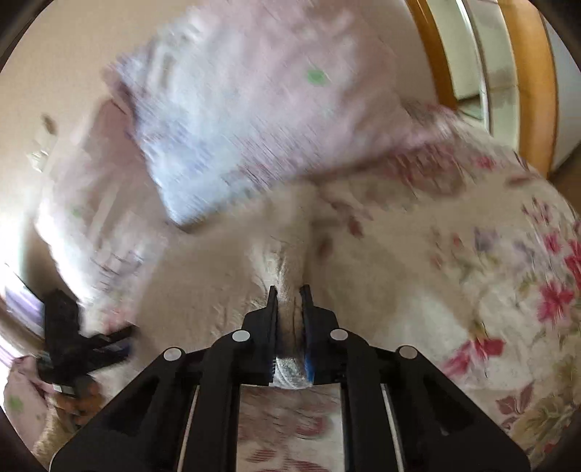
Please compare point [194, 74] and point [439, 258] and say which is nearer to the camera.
point [439, 258]
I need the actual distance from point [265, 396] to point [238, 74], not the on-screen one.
approximately 34.9 cm
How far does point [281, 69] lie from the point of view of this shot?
approximately 21.9 cm
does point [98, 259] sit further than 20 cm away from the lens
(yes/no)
yes
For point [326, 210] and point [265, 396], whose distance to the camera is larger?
point [326, 210]
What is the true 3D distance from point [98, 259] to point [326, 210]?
approximately 48.2 cm
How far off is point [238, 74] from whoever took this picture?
approximately 22.8 cm
